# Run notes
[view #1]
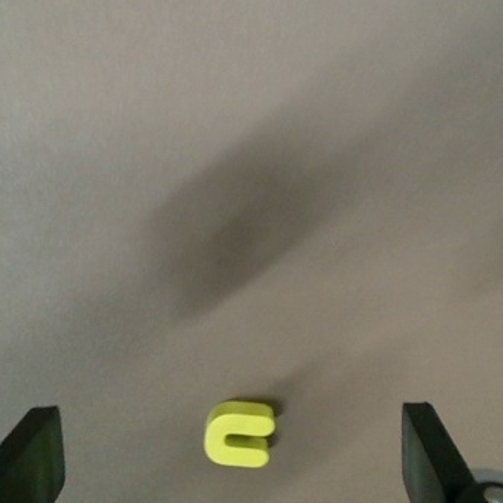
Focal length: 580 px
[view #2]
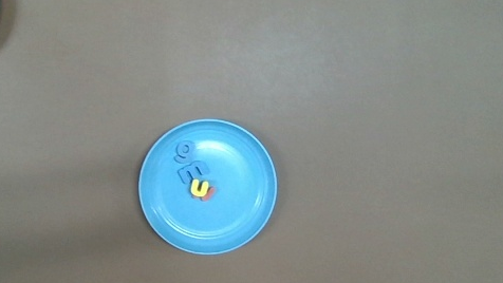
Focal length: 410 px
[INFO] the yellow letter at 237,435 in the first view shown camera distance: 21 centimetres
